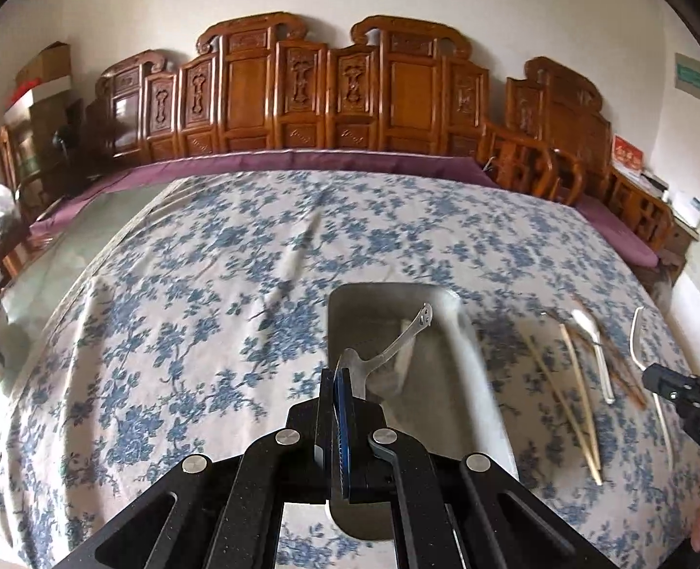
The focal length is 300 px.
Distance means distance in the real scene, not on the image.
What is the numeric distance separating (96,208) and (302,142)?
876 mm

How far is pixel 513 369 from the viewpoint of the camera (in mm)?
267

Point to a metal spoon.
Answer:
(392,350)

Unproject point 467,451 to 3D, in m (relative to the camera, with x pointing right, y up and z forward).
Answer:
(0.099, -0.135, 0.204)

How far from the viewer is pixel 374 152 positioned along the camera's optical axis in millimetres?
1124

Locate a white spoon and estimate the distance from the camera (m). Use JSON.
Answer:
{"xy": [586, 323], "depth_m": 0.302}

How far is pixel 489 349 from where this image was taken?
0.287m

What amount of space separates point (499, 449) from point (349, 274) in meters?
0.259

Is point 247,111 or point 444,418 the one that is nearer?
point 444,418

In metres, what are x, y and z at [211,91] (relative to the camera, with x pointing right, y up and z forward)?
(-0.614, 0.896, 1.047)

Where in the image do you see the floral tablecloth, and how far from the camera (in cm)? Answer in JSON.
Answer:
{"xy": [189, 312], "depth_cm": 30.4}

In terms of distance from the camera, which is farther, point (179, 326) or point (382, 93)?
point (382, 93)

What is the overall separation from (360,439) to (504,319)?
0.988 feet

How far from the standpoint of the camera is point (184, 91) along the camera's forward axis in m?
1.033

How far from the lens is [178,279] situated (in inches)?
13.58

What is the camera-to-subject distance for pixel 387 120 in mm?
1121

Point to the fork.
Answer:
[632, 332]

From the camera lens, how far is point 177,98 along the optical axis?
3.432ft

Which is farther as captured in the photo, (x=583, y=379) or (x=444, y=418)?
(x=583, y=379)

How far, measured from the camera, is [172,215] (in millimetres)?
483

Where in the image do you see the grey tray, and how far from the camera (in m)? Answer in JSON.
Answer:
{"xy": [477, 384], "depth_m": 0.212}

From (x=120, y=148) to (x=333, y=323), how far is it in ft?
5.539
